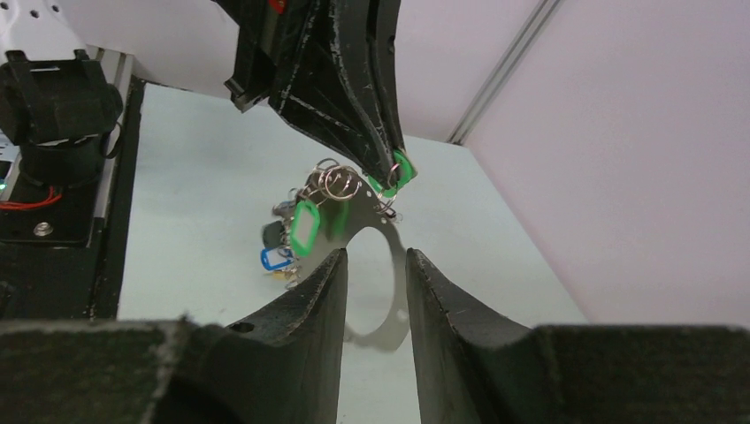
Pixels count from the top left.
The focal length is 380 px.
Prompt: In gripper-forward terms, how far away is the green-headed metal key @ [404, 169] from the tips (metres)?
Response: 0.081 metres

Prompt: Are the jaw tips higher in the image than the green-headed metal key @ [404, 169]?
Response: no

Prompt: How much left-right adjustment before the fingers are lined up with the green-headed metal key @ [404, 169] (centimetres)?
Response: right: 1.6 centimetres

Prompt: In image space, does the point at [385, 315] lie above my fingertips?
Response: no

